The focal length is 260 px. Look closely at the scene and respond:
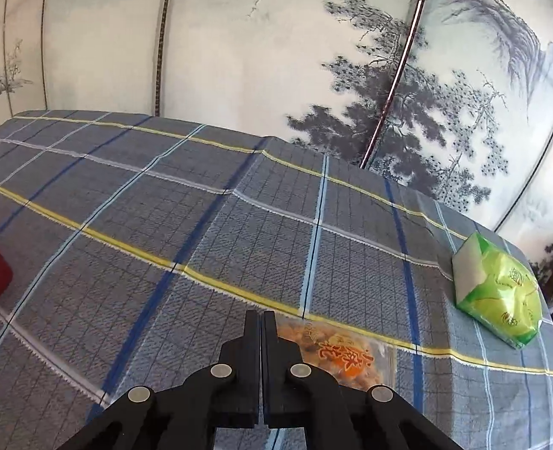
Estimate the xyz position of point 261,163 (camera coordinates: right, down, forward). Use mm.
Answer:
(-18, -81, 337)

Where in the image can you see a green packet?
(495, 289)

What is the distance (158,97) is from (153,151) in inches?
12.92

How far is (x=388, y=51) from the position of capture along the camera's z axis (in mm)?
385

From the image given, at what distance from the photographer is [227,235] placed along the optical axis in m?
0.23

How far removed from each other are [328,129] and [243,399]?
531mm

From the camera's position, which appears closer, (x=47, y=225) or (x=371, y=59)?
(x=47, y=225)

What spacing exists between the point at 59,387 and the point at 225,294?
0.14 meters

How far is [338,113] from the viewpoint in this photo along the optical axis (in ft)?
1.60

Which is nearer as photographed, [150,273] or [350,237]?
[150,273]

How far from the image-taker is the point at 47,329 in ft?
0.39

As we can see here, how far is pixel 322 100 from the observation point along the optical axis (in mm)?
482

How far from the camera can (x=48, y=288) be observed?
0.466 feet

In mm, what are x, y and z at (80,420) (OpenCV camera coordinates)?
(-112, 111, 87)

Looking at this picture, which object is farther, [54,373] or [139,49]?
[139,49]

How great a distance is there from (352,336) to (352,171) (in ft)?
0.90

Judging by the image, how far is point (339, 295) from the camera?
20.7cm

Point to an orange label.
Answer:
(342, 353)

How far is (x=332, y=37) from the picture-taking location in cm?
39.6
